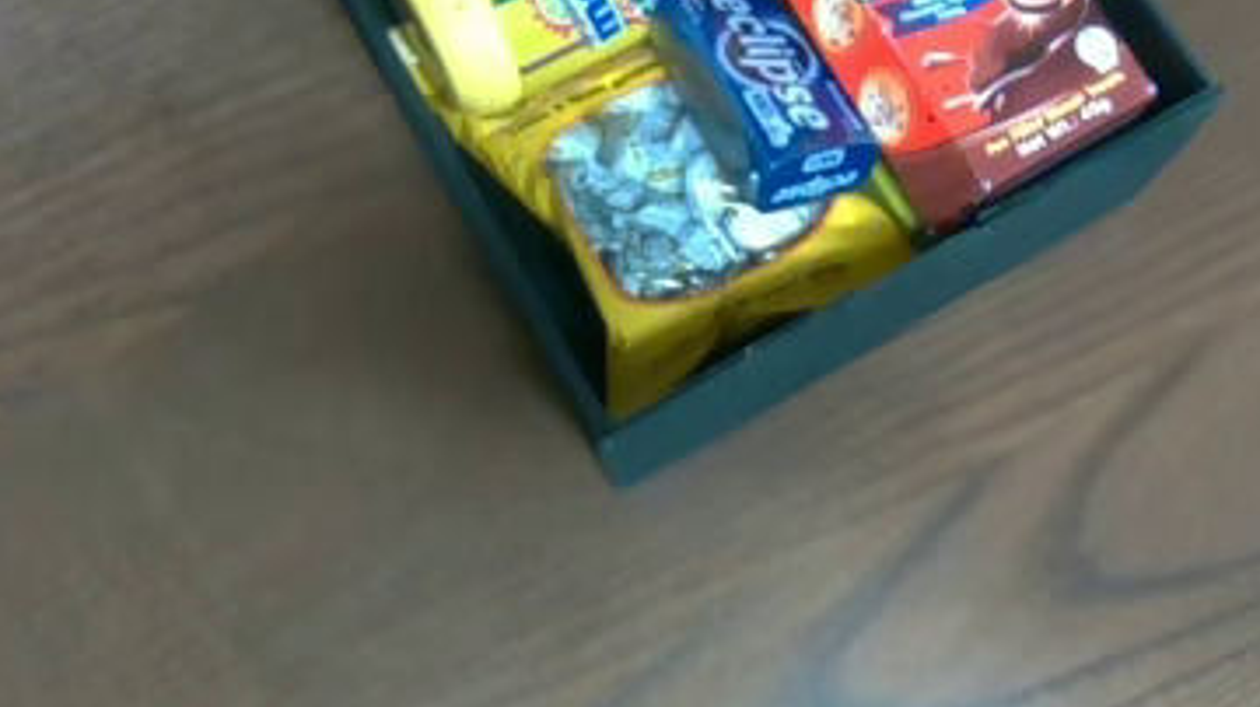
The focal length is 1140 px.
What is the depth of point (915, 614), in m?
0.369
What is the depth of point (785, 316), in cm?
35.8
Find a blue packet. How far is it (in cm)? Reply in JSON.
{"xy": [768, 99], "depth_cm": 33.2}
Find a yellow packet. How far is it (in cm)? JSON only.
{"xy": [705, 267], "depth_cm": 34.3}
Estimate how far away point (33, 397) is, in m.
0.383
